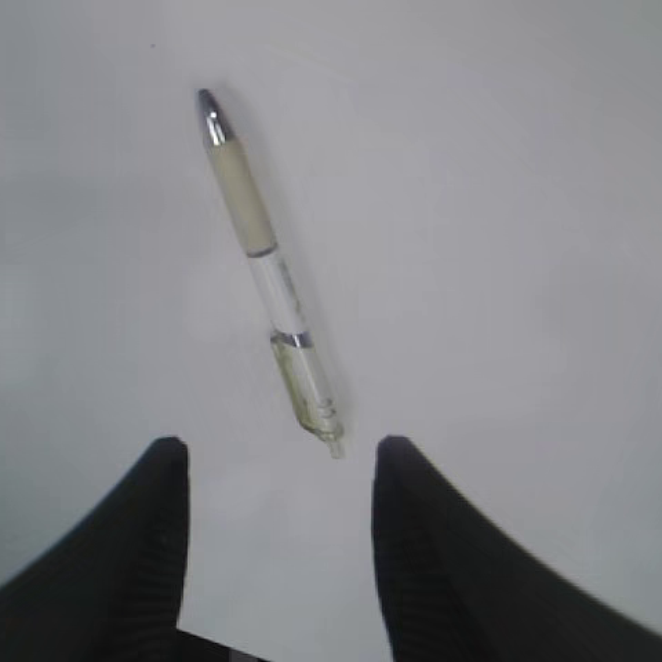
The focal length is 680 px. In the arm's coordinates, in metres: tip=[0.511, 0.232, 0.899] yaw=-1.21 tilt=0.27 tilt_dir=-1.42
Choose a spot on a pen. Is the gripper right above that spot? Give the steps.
Pen: at (266, 269)
Spot straight below the gripper: (182, 253)
Error right in the picture ~ 0.028 m
Error up in the picture ~ -0.005 m
Picture right, in the arm's axes = (cos(yaw), sin(yaw)) = (cos(-1.21), sin(-1.21)) = (0.353, -0.936)
Picture up, in the arm's axes = (-sin(yaw), cos(yaw)) = (0.936, 0.353)
Move = error right * picture right + error up * picture up = 0.028 * (0.353, -0.936) + (-0.005) * (0.936, 0.353) = (0.005, -0.028) m
Target = tip + move = (0.511, 0.232) + (0.005, -0.028) = (0.516, 0.204) m
Distance to move = sqrt(0.005**2 + (-0.028)**2) = 0.028 m
Lined up (within 0.02 m)? 0.028 >= 0.02, so no
